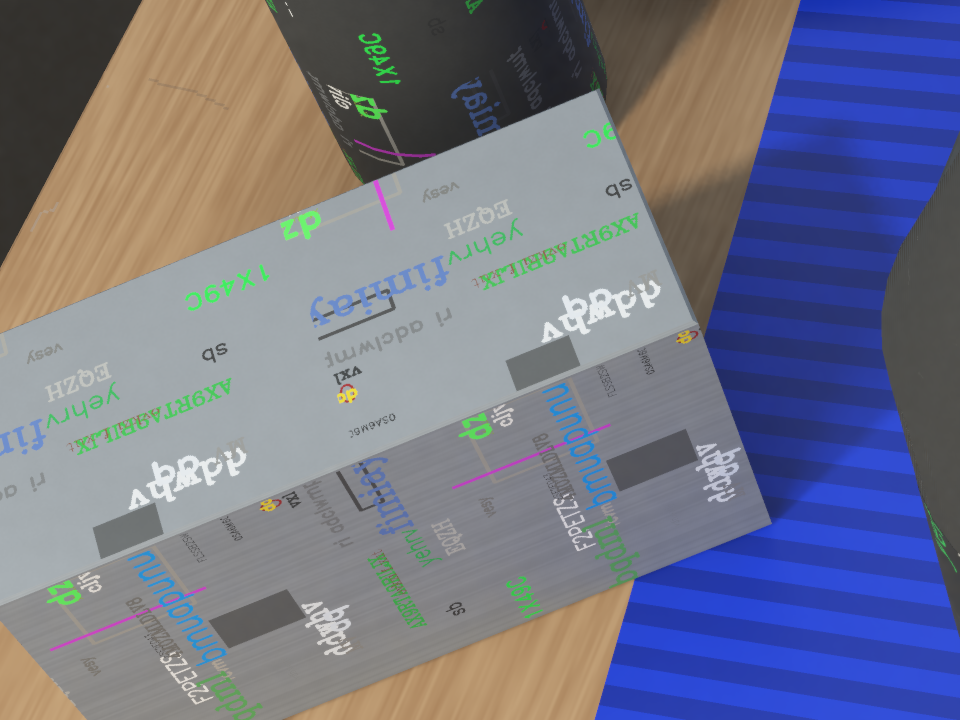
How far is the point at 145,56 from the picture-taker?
2.660ft

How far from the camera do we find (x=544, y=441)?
635 mm

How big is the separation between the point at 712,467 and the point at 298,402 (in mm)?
95

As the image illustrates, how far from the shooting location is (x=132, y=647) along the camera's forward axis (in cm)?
65.3

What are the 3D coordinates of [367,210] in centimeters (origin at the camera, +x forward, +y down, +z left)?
(65.2, -3.2, 2.4)

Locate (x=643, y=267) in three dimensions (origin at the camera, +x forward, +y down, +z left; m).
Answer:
(0.627, -0.019, -0.034)

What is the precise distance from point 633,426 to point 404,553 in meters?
0.058

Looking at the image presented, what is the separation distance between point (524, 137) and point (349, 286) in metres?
0.050

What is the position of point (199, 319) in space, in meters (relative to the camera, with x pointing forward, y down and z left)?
(0.648, -0.009, 0.060)

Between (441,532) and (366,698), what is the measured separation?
0.061 m

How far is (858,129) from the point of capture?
0.741 meters

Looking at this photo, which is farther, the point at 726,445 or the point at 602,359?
the point at 726,445

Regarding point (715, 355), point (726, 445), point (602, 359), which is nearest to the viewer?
point (602, 359)

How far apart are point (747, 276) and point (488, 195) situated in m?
0.103

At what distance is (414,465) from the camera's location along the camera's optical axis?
62.8 cm

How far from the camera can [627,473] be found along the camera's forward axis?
655 millimetres

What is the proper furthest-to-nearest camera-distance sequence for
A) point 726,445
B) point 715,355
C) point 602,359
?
point 715,355
point 726,445
point 602,359

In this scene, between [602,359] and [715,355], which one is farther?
[715,355]

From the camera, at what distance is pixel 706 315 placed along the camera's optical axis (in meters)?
0.725

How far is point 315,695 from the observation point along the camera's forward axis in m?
0.692

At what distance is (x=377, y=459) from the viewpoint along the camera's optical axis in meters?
0.623
